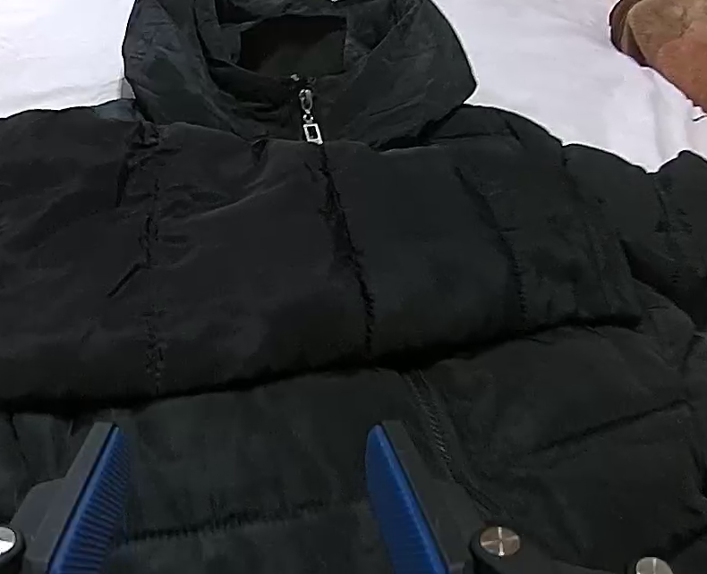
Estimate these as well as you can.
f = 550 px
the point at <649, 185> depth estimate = 38.5 centimetres
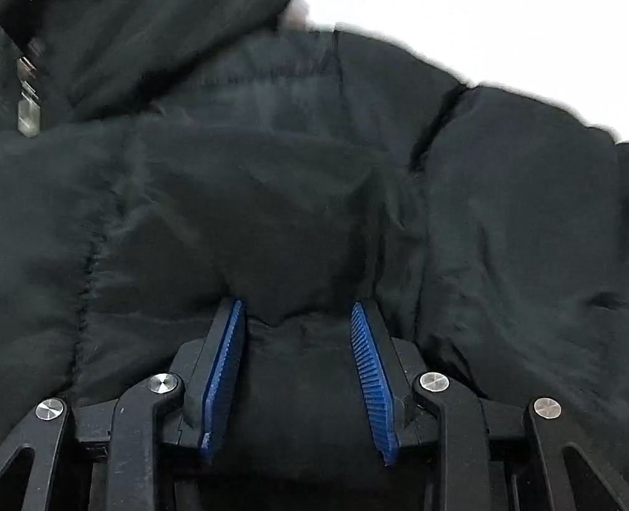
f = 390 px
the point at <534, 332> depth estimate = 8.4 centimetres
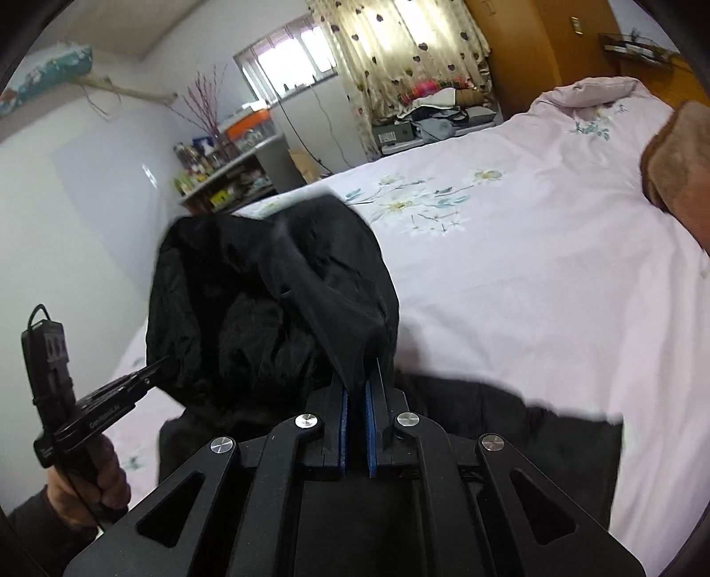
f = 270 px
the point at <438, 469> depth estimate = 5.5 centimetres
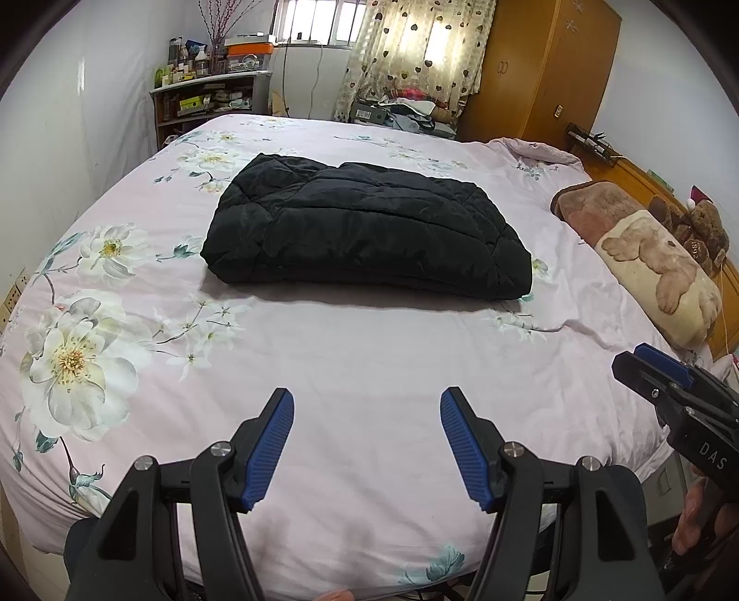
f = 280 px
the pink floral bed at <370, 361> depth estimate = 30.7 centimetres
